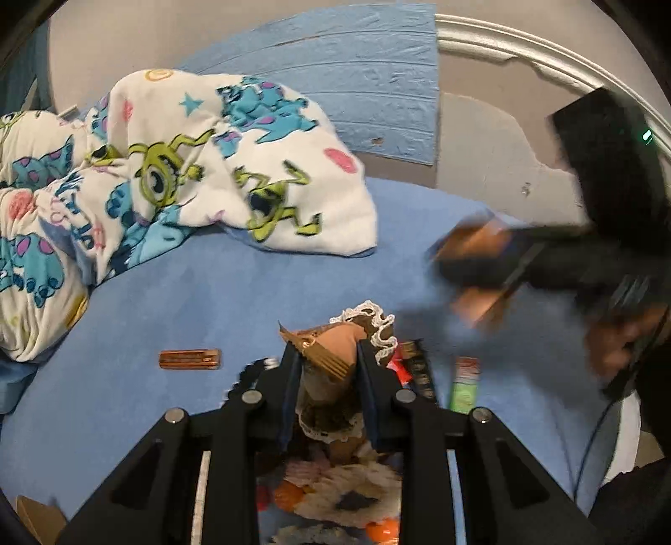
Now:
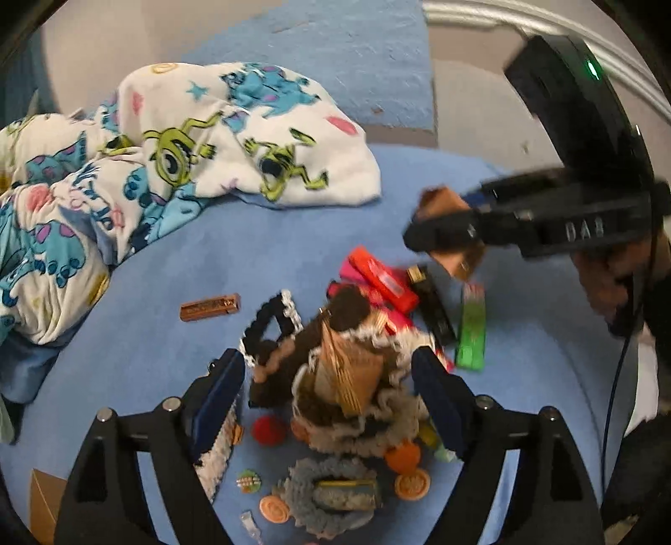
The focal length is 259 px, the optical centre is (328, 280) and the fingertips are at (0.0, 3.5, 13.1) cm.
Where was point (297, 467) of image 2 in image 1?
[280, 534]
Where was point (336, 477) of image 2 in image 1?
[318, 543]
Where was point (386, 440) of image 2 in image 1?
[368, 515]
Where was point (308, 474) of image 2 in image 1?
[292, 542]
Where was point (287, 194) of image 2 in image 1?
[275, 237]
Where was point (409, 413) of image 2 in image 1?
[392, 494]
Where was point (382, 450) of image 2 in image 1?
[363, 523]
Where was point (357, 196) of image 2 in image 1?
[351, 245]
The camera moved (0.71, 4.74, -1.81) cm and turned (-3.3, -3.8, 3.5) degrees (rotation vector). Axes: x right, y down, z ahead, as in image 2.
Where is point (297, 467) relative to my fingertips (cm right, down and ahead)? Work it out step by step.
Match in image 1: (280, 534)
Lens distortion: too large to triangulate
Depth ≈ 14.1 cm
Right of the camera ≈ -2.2 cm
Down from the camera ≈ 12.6 cm
Offset = (right, down, depth) - fingertips = (-2.2, 12.6, 14.1) - (0.0, 3.5, 13.1) = (-2.2, 9.1, 1.0) cm
Between the fingers? no
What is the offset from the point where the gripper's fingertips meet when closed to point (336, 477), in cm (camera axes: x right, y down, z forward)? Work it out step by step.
Match in image 1: (318, 543)
Lens distortion: too large to triangulate
Depth ≈ 13.6 cm
Right of the camera ≈ 0.5 cm
Down from the camera ≈ 13.1 cm
Offset = (right, down, depth) - fingertips = (0.5, 13.1, 13.6) - (0.0, 3.5, 13.1) = (0.5, 9.6, 0.5) cm
Between the fingers? no
